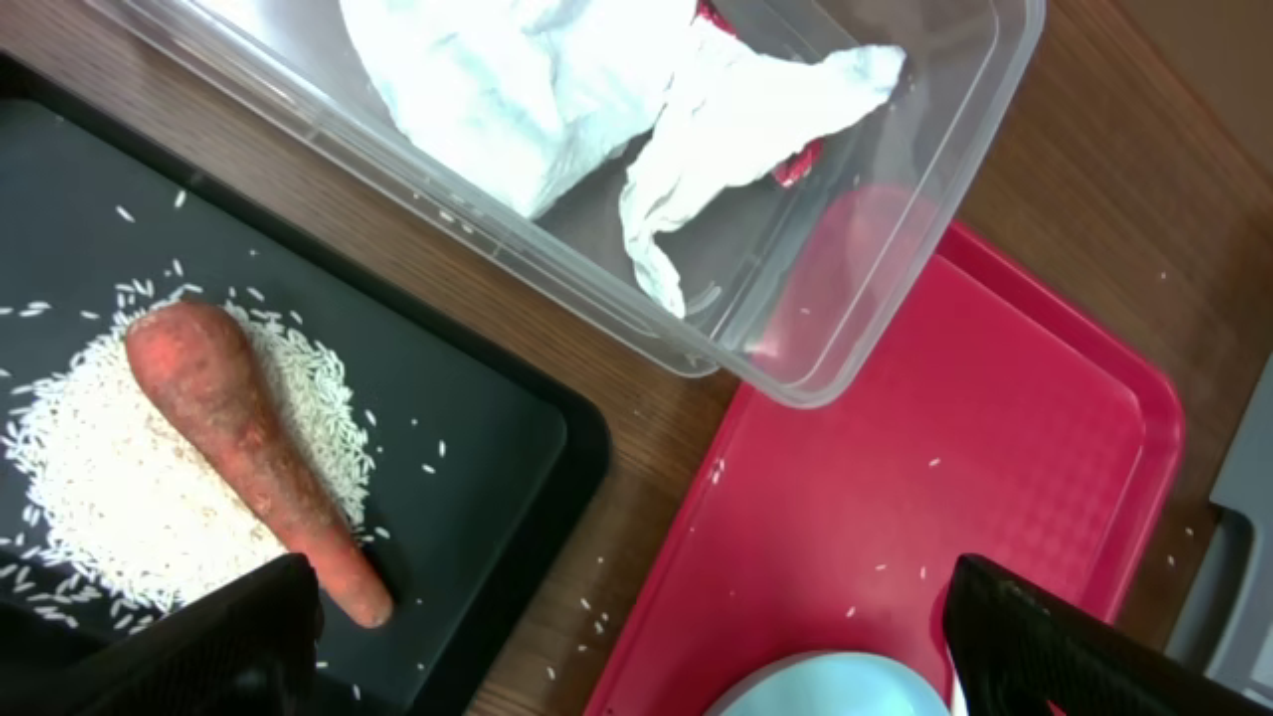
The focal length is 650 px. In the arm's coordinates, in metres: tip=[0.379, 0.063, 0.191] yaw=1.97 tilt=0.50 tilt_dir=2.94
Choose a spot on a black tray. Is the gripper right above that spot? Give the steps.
Black tray: at (480, 518)
Going straight down, the gripper lands at: (500, 414)
Error right in the picture ≈ -0.010 m
Error up in the picture ≈ -0.047 m
Picture right, in the arm's axes = (cos(yaw), sin(yaw)) = (cos(1.97), sin(1.97)) = (-0.389, 0.921)
Picture up, in the arm's axes = (-sin(yaw), cos(yaw)) = (-0.921, -0.389)
Move = error right × picture right + error up × picture up = -0.010 × (-0.389, 0.921) + (-0.047) × (-0.921, -0.389) = (0.047, 0.009) m
Target = tip + move = (0.379, 0.063) + (0.047, 0.009) = (0.426, 0.072) m
Distance to move = √(0.047² + 0.009²) = 0.048 m
Lined up (within 0.02 m)? 0.048 ≥ 0.02, so no
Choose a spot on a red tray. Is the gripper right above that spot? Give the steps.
Red tray: at (991, 448)
Going straight down, the gripper lands at: (500, 414)
Error right in the picture ≈ 0.278 m
Error up in the picture ≈ -0.028 m
Picture right, in the arm's axes = (cos(yaw), sin(yaw)) = (cos(1.97), sin(1.97)) = (-0.389, 0.921)
Picture up, in the arm's axes = (-sin(yaw), cos(yaw)) = (-0.921, -0.389)
Move = error right × picture right + error up × picture up = 0.278 × (-0.389, 0.921) + (-0.028) × (-0.921, -0.389) = (-0.082, 0.267) m
Target = tip + move = (0.379, 0.063) + (-0.082, 0.267) = (0.297, 0.330) m
Distance to move = √((-0.082)² + 0.267²) = 0.279 m
Lined up (within 0.02 m)? 0.279 ≥ 0.02, so no
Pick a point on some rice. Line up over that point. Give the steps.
Rice: at (112, 468)
Going straight down, the gripper lands at: (500, 414)
Error right in the picture ≈ -0.146 m
Error up in the picture ≈ -0.017 m
Picture right, in the arm's axes = (cos(yaw), sin(yaw)) = (cos(1.97), sin(1.97)) = (-0.389, 0.921)
Picture up, in the arm's axes = (-sin(yaw), cos(yaw)) = (-0.921, -0.389)
Move = error right × picture right + error up × picture up = -0.146 × (-0.389, 0.921) + (-0.017) × (-0.921, -0.389) = (0.072, -0.128) m
Target = tip + move = (0.379, 0.063) + (0.072, -0.128) = (0.451, -0.065) m
Distance to move = √(0.072² + (-0.128)²) = 0.147 m
Lined up already (within 0.02 m)? 0.147 ≥ 0.02, so no
